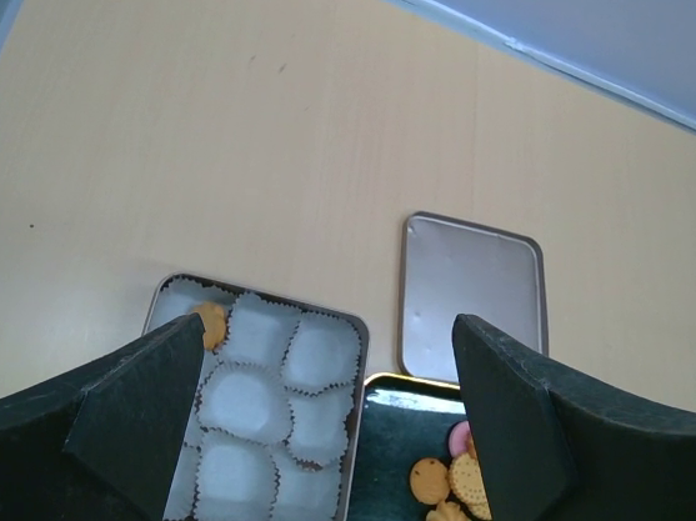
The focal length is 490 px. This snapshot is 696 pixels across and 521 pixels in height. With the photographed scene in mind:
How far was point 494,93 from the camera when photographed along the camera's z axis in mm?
650

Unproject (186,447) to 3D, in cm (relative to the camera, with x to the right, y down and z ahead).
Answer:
(-12.6, 14.7, 37.8)

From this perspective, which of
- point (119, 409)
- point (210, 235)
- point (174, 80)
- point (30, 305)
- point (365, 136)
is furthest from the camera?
point (365, 136)

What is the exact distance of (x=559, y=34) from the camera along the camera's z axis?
2.284 ft

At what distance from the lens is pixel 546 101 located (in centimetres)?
68.2

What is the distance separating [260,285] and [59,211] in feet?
0.599

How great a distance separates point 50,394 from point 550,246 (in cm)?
60.1

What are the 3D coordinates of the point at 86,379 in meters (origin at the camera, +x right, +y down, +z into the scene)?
(-0.050, 0.023, 0.093)

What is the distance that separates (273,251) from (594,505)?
0.421 meters

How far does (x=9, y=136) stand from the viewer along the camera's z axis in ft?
1.372

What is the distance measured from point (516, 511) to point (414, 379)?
37.6cm

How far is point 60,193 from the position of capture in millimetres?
420

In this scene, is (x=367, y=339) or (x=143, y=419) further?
(x=367, y=339)

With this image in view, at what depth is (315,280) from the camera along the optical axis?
0.481 meters

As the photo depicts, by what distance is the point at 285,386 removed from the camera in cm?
41.8

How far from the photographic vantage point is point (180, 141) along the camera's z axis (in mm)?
472

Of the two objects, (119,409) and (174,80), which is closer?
(119,409)

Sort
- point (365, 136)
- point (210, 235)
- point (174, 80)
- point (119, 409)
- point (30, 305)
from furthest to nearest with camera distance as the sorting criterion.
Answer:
point (365, 136), point (174, 80), point (210, 235), point (30, 305), point (119, 409)

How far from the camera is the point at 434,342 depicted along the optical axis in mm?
504

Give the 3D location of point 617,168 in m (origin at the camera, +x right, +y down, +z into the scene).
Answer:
(0.385, -0.132, 0.696)

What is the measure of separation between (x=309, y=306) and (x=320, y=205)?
125 millimetres

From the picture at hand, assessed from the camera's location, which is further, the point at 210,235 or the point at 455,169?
the point at 455,169

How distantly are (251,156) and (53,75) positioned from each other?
192mm
